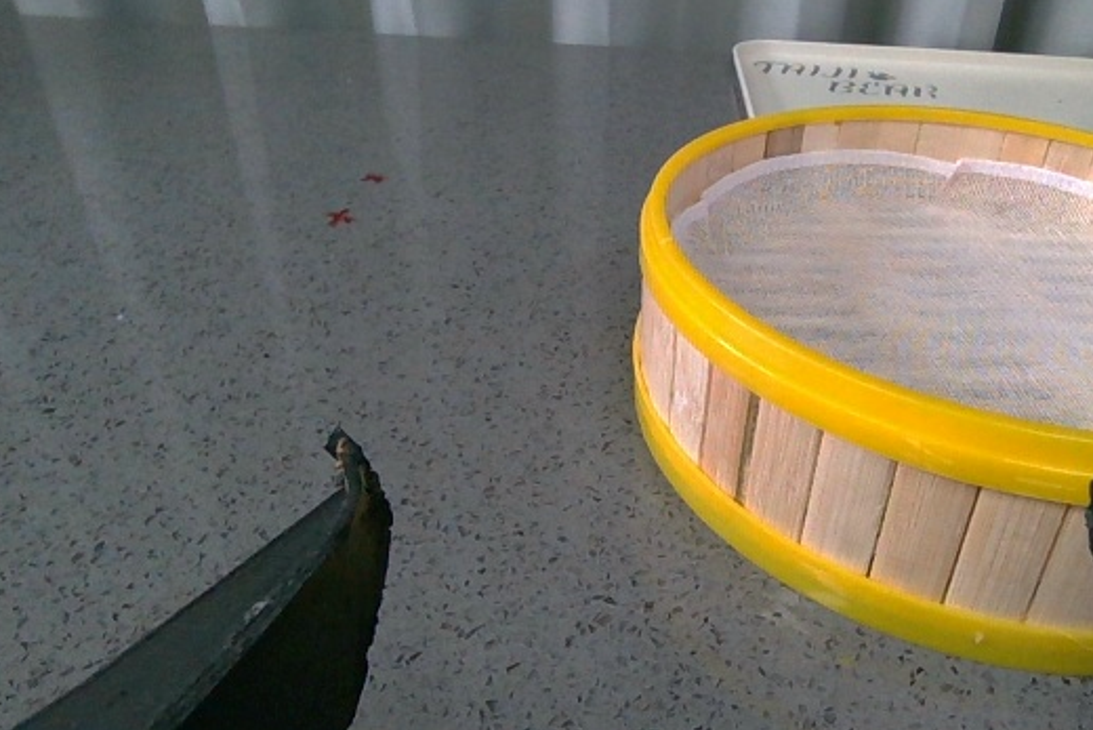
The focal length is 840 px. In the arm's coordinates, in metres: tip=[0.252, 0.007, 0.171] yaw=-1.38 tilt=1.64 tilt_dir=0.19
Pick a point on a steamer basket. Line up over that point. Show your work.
Steamer basket: pixel (827, 482)
Spot straight below the gripper: below the picture
Offset right in the picture ≈ 0.034 m
Offset up in the picture ≈ 0.080 m
Picture right, in the arm's axes = (cos(yaw), sin(yaw)) = (cos(-1.38), sin(-1.38)) = (0.190, -0.982)
Picture up, in the arm's axes = (-sin(yaw), cos(yaw)) = (0.982, 0.190)
Move = offset right × picture right + offset up × picture up = 0.034 × (0.190, -0.982) + 0.080 × (0.982, 0.190) = (0.085, -0.018) m
New position = tip + move = (0.252, 0.007) + (0.085, -0.018) = (0.337, -0.011) m
Distance to move = √(0.085² + (-0.018)²) = 0.087 m
Already lined up (within 0.02 m)? 0.087 ≥ 0.02, so no
